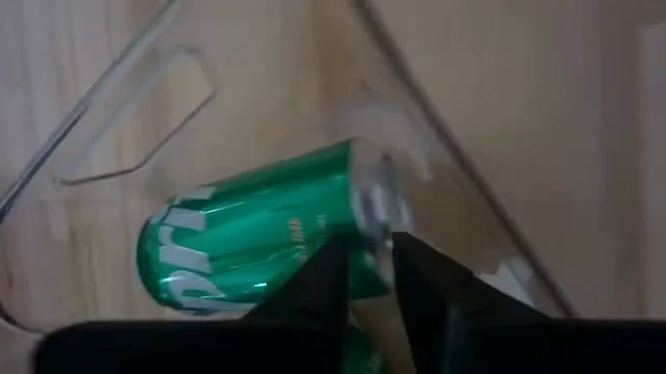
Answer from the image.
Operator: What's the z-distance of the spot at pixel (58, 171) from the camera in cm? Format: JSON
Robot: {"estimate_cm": 26.7}
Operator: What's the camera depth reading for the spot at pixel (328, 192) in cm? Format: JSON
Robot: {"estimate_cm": 11.2}
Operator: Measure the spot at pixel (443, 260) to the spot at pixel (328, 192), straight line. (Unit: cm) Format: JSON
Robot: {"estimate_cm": 4.4}
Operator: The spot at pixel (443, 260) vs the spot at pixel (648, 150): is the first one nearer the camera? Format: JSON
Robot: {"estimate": true}
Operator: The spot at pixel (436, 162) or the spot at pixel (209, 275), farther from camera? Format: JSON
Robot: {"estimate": "spot at pixel (436, 162)"}
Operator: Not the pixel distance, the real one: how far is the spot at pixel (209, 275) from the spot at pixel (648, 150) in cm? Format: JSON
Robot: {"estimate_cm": 18.3}
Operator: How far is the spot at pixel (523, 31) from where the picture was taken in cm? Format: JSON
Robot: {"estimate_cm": 14.9}
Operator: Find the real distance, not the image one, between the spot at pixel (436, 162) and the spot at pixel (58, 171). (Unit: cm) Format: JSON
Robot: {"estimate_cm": 28.9}
